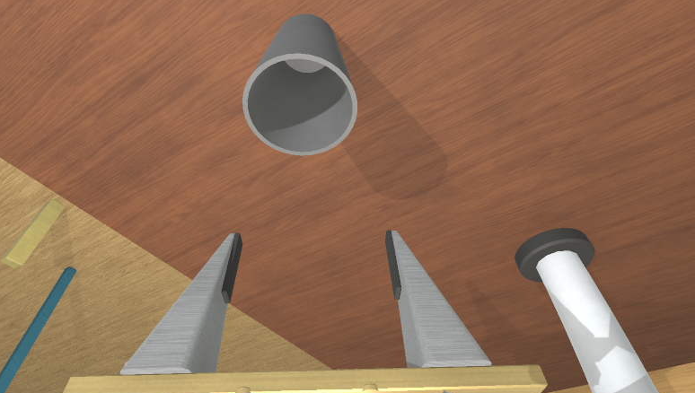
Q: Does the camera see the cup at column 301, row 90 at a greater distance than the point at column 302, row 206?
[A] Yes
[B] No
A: [B]
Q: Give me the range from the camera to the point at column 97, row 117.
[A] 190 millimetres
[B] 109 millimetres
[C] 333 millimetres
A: [C]
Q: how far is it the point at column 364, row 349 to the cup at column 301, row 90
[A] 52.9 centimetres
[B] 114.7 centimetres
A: [A]
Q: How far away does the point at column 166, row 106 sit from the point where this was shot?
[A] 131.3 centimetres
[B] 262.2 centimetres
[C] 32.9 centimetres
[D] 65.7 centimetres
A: [C]
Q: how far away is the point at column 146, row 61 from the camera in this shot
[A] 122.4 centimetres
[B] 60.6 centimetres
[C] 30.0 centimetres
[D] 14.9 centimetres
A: [C]
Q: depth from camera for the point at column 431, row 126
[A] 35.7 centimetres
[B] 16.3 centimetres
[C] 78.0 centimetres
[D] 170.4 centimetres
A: [A]
